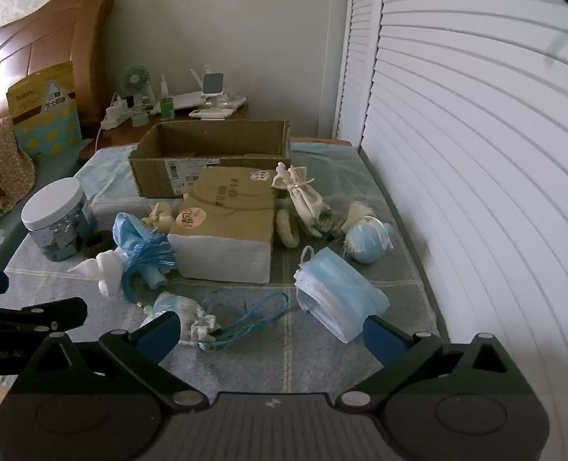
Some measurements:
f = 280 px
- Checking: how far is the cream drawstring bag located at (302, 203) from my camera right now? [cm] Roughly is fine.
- 29 centimetres
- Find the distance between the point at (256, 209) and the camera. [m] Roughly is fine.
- 0.27 metres
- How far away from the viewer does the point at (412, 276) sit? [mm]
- 294 millimetres
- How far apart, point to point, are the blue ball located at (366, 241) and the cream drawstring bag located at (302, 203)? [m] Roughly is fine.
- 0.08 metres
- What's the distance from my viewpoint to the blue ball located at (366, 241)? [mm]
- 280 millimetres
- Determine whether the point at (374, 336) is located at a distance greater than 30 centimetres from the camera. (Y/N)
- N
